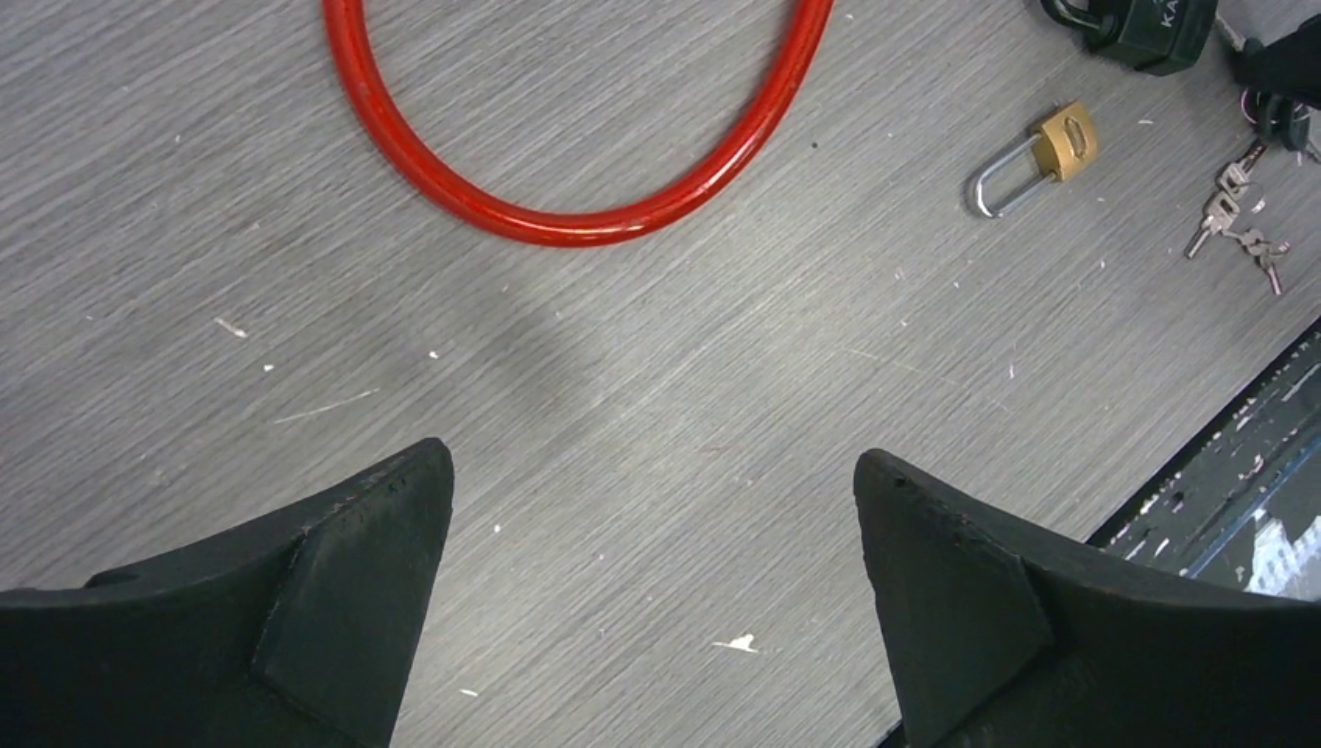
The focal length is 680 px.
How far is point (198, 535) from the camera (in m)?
0.234
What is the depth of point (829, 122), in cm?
29.1
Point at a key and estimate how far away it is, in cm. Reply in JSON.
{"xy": [1222, 209], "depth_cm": 36.8}
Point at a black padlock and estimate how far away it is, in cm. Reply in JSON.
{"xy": [1144, 31], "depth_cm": 31.0}
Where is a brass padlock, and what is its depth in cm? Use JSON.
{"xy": [1061, 144], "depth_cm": 31.7}
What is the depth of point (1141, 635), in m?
0.060
